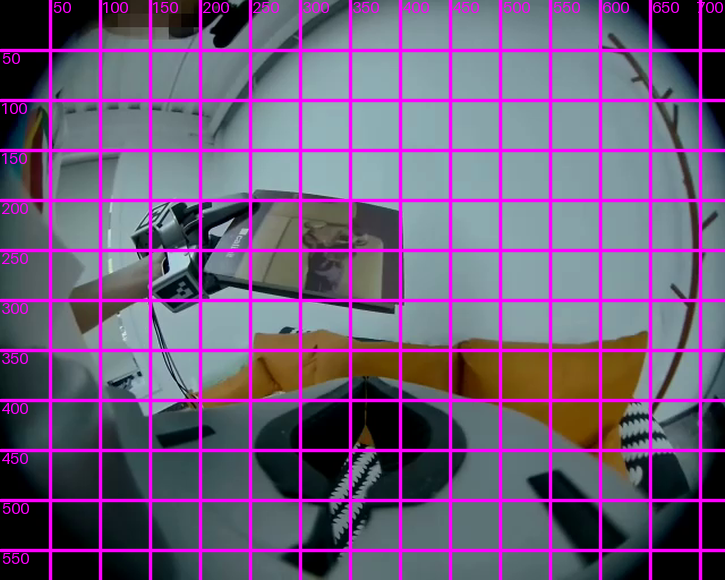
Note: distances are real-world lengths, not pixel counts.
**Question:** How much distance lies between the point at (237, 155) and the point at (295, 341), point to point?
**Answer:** Looks like 165.4 centimetres.

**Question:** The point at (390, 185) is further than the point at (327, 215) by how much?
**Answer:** Around 27.4 centimetres, I think.

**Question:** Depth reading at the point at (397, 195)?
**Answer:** 51.1 centimetres from the camera.

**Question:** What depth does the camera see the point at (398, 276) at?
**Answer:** Depth: 22.0 centimetres.

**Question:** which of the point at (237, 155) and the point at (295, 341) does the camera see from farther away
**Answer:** The point at (237, 155) is the more distant one.

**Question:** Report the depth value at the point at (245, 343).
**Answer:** The point at (245, 343) sits about 127.3 centimetres away.

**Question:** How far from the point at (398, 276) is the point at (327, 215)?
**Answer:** My estimate is 13.9 centimetres.

